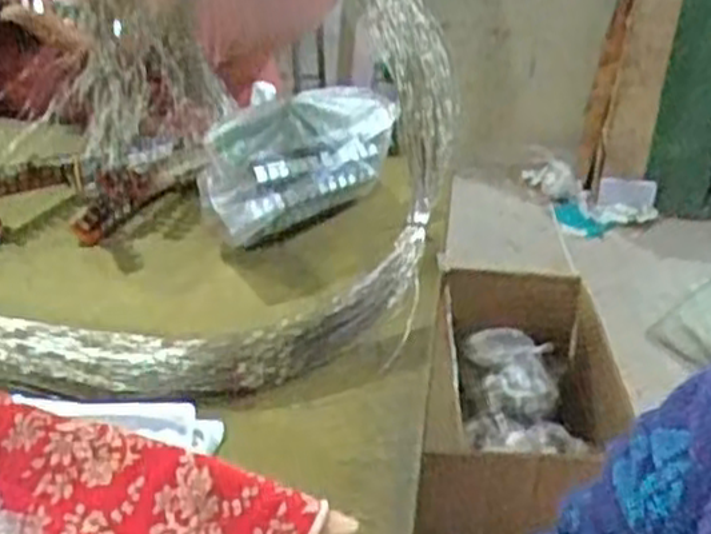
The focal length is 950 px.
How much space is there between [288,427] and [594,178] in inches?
69.15

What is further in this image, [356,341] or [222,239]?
[222,239]

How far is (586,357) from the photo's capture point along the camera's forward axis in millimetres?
1385

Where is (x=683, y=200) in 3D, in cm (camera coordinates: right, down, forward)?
(74.9, -15.1, 221.3)

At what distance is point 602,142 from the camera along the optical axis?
2077 mm

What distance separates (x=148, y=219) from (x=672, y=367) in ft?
4.623

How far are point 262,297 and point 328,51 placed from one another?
1.041 metres

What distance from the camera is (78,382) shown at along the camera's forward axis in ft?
1.674

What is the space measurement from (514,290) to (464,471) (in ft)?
1.406

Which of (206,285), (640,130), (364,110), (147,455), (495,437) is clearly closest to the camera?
(147,455)

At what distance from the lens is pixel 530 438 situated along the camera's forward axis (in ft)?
3.976

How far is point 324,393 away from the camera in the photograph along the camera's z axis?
0.528 m

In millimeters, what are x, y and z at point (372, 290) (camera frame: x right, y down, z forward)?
(10, 13, 544)

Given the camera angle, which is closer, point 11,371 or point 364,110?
point 11,371

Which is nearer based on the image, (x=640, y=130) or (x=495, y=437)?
(x=495, y=437)

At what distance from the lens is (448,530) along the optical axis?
3.507 ft

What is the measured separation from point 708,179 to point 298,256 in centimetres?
176.7

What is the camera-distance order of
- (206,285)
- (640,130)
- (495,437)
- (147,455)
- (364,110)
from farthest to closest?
(640,130), (495,437), (364,110), (206,285), (147,455)

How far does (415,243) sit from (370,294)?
4.8cm

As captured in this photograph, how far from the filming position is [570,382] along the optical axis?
136.0 cm

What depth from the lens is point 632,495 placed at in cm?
31.8

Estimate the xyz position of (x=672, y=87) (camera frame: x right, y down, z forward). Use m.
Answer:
(0.667, -0.378, 2.037)

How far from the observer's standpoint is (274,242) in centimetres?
65.0
